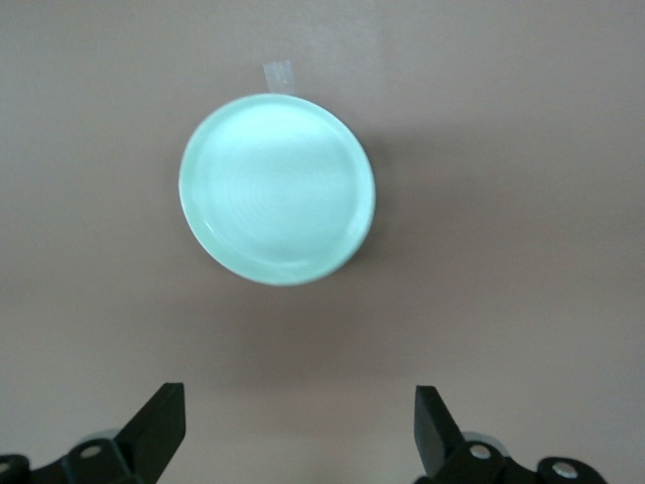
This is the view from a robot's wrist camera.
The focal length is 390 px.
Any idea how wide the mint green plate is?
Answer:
approx. 7.6 inches
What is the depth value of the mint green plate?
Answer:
approx. 15.7 inches
